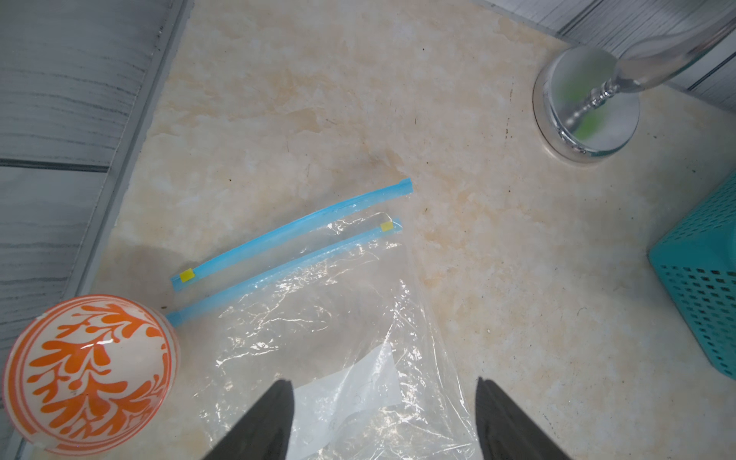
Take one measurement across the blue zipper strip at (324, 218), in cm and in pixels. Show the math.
Physical span ~ 27.1 cm
Edge pixels: (171, 283), (411, 182)
Span in the image = sqrt((411 - 171)**2 + (283 - 182)**2) = 260 px
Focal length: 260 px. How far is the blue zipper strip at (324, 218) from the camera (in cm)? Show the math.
Distance = focal length * physical span / span in the image = 260 * 27.1 / 260 = 27.1 cm
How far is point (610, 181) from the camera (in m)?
0.351
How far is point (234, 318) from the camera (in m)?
0.264
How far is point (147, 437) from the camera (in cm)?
24.3
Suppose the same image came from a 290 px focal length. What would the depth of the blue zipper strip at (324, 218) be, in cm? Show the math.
Distance = focal length * physical span / span in the image = 290 * 27.1 / 260 = 30.2 cm
